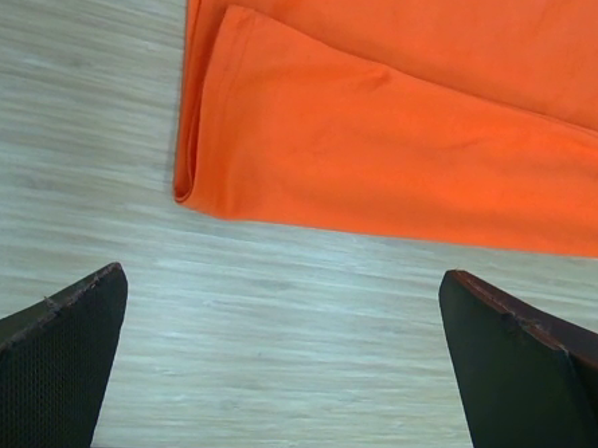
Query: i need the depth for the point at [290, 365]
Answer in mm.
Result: About 348 mm.
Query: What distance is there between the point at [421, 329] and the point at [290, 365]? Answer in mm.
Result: About 97 mm apart.
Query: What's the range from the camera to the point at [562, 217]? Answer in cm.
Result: Estimated at 39.3 cm.
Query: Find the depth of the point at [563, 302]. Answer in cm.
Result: Around 41.0 cm.
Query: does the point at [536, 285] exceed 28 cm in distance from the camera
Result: Yep
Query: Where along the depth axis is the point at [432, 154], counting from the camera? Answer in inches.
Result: I'd estimate 13.9 in.
